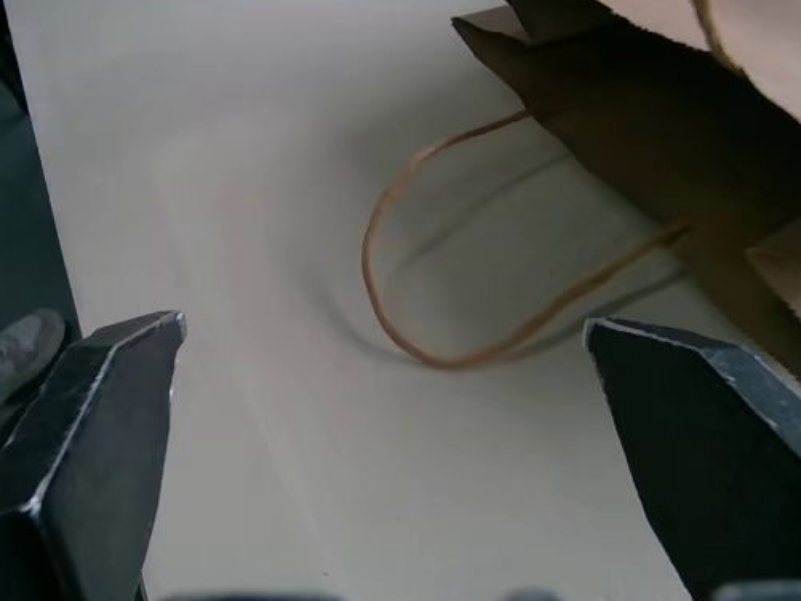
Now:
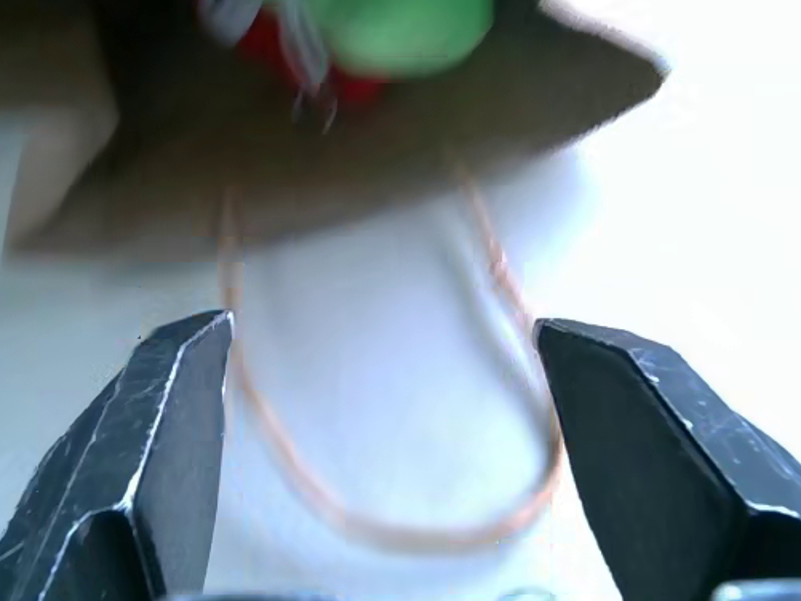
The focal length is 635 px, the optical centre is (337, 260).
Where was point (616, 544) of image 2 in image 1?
on the gripper
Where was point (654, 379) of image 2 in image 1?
on the gripper
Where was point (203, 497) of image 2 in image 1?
on the gripper
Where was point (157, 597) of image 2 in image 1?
on the gripper
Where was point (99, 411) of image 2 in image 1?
on the gripper
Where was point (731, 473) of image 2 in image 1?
on the gripper
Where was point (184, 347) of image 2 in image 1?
on the gripper
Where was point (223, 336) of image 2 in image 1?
on the gripper
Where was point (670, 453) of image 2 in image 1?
on the gripper
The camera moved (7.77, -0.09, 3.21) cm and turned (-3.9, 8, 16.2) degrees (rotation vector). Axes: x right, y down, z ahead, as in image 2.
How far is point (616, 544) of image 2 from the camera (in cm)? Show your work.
In image 1: it moves with the camera, so can't triangulate
Estimated depth ≈ 7.8 cm
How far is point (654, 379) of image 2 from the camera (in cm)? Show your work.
In image 1: it moves with the camera, so can't triangulate
Estimated depth ≈ 7.2 cm
